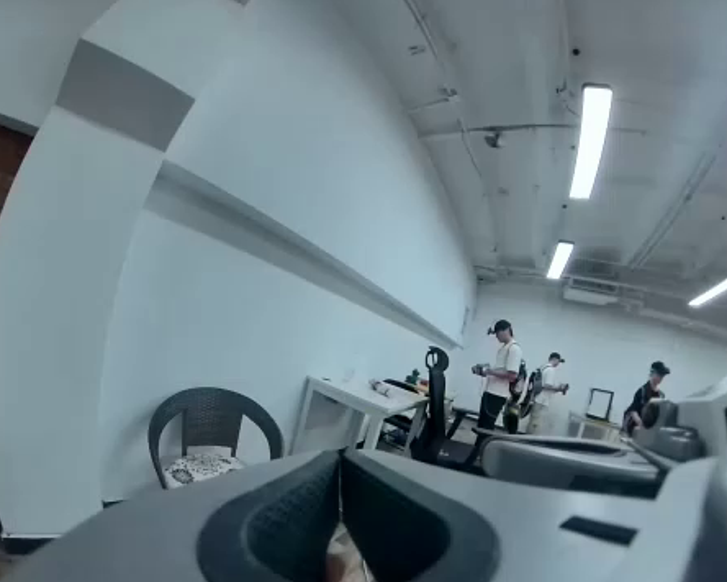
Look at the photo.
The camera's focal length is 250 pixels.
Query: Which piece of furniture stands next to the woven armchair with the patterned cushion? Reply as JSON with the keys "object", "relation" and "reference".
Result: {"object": "white table", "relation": "next to", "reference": "woven armchair"}
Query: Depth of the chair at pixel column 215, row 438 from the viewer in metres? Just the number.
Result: 0.88
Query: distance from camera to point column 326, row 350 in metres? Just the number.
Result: 1.66
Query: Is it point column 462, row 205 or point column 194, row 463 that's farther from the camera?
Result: point column 462, row 205
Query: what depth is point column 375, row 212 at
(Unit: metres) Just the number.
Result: 1.75
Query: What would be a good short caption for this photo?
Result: People standing in a white-walled workspace
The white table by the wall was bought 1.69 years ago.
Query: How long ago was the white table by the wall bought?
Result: 1.69 years ago
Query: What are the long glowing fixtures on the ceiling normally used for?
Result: Lighting the room
